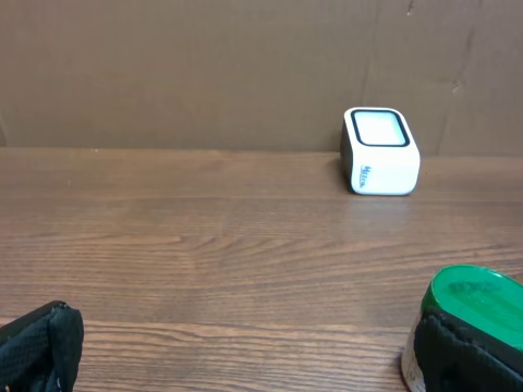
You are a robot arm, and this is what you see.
In the left-right direction, the ridged green plastic lid is displaced from the claw by 15cm right.
Looking down the gripper's axis, the fingertips are behind the ridged green plastic lid by 10cm.
